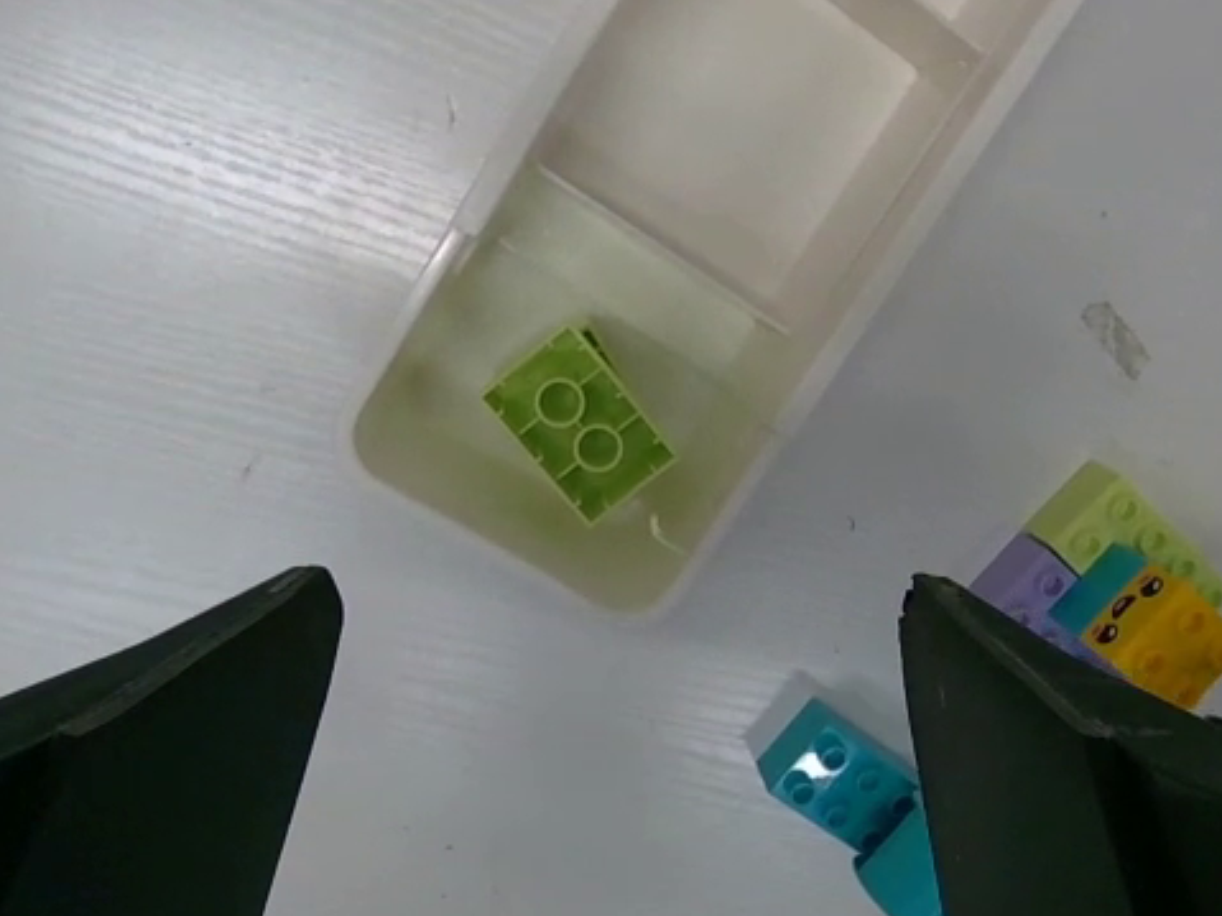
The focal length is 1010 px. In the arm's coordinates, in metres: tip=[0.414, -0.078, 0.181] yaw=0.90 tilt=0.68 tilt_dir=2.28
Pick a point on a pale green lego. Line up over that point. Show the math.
Pale green lego: pixel (567, 404)
Spot straight below the gripper: (555, 448)
Gap right in the image ≈ 0.003 m
Gap up in the image ≈ 0.012 m
Image right, in the arm's axes = (cos(yaw), sin(yaw)) = (cos(0.90), sin(0.90)) = (0.622, 0.783)
Image up, in the arm's axes = (-sin(yaw), cos(yaw)) = (-0.783, 0.622)
Move = gap right × image right + gap up × image up = 0.003 × (0.622, 0.783) + 0.012 × (-0.783, 0.622) = (-0.008, 0.010) m
Target = tip + move = (0.414, -0.078) + (-0.008, 0.010) = (0.406, -0.068) m
Length of the move = √((-0.008)² + 0.010²) = 0.013 m
Lined up already (within 0.02 m)? 0.013 < 0.02, so yes
